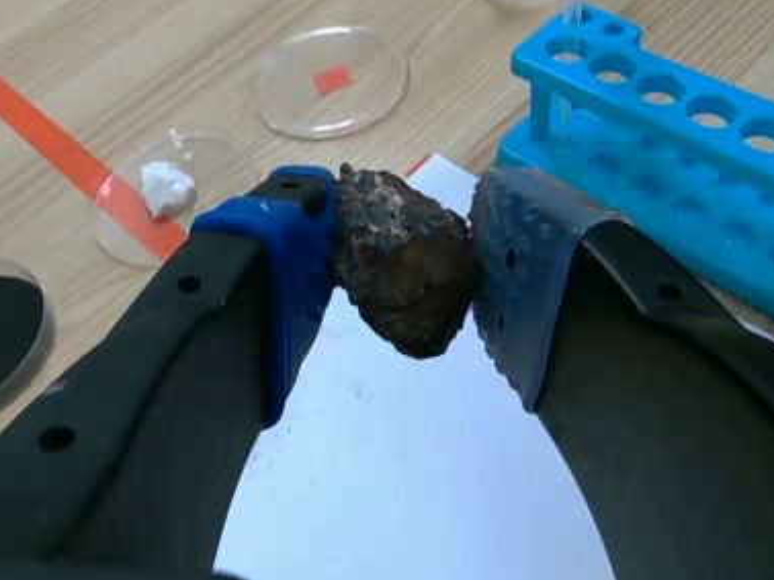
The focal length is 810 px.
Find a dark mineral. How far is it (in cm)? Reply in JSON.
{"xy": [404, 257], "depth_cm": 12.8}
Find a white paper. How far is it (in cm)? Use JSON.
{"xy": [414, 537], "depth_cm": 29.5}
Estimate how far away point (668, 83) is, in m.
0.33
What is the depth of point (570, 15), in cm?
35.8
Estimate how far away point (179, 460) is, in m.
0.09
